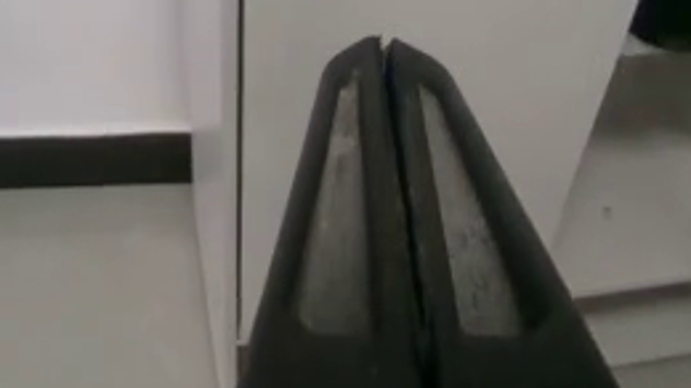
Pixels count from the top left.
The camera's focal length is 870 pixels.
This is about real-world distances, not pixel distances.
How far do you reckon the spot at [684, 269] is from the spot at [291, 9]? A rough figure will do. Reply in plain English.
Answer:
About 41cm apart.
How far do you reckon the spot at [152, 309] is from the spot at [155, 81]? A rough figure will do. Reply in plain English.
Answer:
About 18cm apart.
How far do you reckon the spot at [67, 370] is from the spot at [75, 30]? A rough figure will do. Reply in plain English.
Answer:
About 26cm apart.
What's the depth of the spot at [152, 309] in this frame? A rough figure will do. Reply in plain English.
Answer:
It's roughly 69cm from the lens.
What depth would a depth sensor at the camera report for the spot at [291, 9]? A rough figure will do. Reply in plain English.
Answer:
Around 37cm.
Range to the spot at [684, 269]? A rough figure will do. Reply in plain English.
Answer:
The camera is 64cm from the spot at [684, 269].
